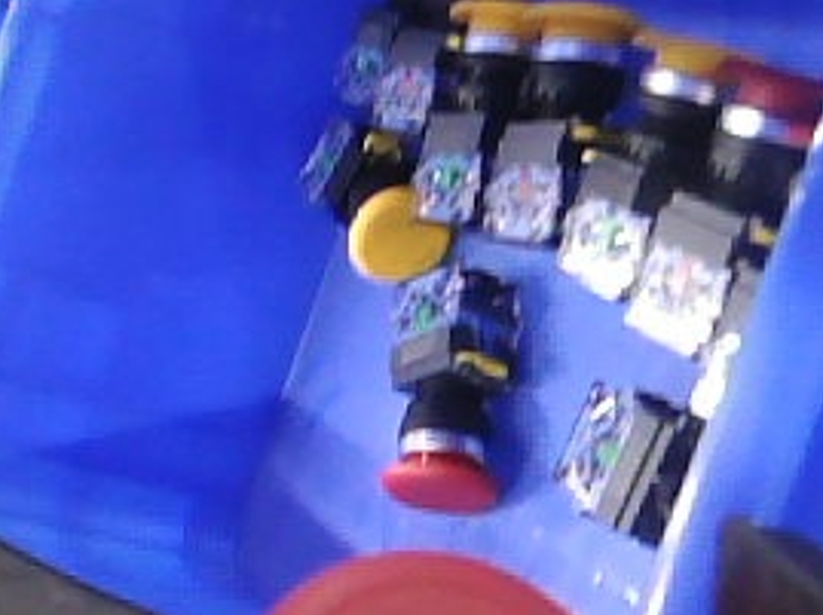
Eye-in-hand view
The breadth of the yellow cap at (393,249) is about 1.2 in.
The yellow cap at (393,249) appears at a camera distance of 20.8 in.
